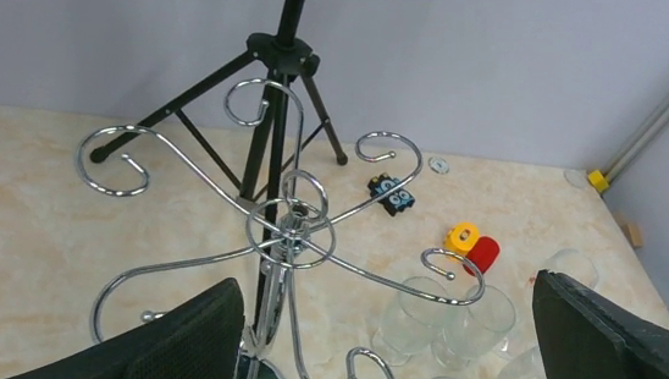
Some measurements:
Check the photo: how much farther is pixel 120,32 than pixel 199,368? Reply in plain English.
60 cm more distance.
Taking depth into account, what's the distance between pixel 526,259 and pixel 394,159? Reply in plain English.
Close to 28 cm.
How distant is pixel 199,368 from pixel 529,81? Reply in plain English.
They're about 88 cm apart.
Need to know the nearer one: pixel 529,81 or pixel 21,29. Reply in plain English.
Pixel 21,29.
